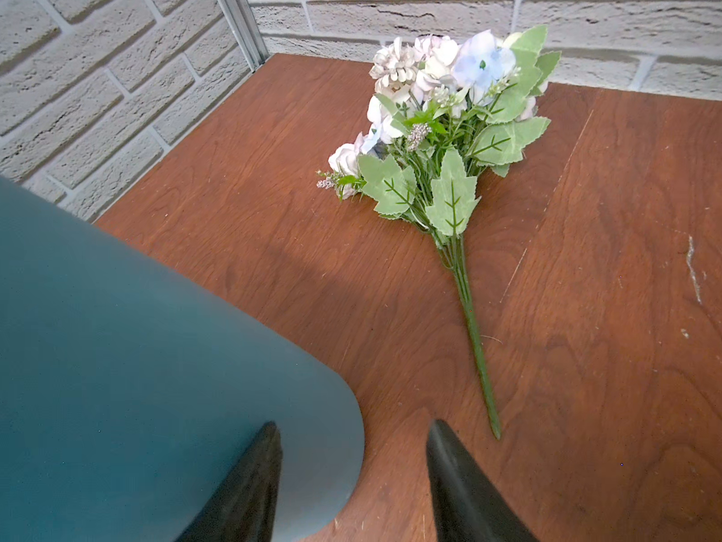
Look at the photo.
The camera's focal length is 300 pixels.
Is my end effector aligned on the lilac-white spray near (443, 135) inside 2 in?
no
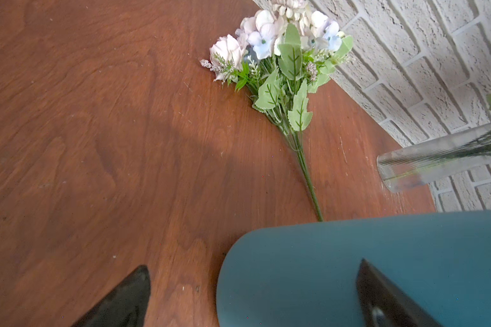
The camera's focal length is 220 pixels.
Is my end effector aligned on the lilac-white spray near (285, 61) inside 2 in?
no
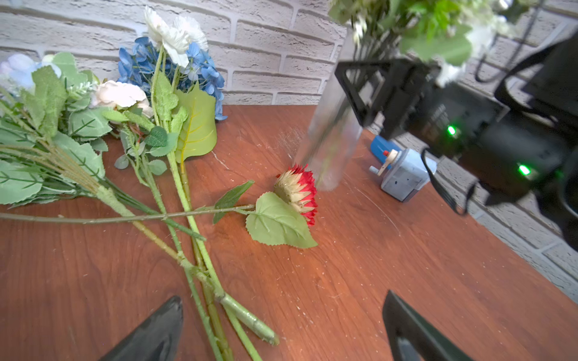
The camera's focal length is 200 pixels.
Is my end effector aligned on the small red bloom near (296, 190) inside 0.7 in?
no
